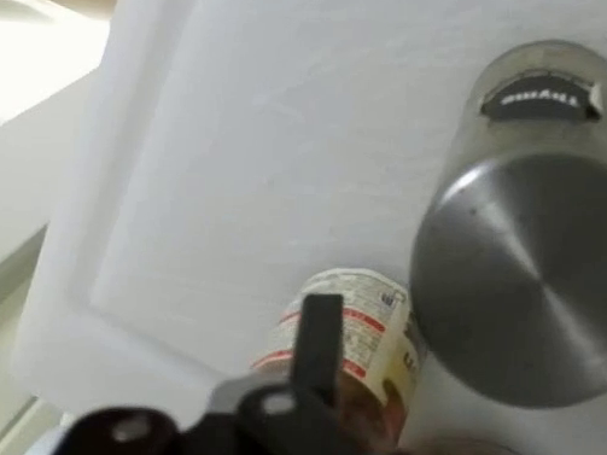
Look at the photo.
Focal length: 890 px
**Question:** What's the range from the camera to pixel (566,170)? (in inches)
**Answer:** Somewhere near 5.5in.

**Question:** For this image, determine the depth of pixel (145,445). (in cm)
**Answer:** Its depth is about 10.9cm.

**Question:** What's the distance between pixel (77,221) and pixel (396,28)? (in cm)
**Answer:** Around 12.7cm, point to point.

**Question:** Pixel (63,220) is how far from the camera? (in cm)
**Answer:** The camera is 29.7cm from pixel (63,220).

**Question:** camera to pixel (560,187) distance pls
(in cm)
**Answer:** 14.0cm.

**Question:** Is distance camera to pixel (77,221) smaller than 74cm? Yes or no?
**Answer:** Yes

